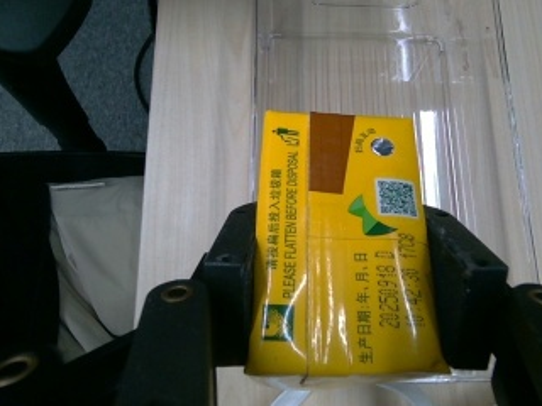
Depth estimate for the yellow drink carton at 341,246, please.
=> About 7.1 cm.
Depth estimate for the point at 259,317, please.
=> About 6.8 cm.
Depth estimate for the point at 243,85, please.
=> About 30.2 cm.
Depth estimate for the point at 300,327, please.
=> About 6.6 cm.
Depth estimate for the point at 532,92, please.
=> About 29.3 cm.
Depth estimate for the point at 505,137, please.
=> About 28.4 cm.
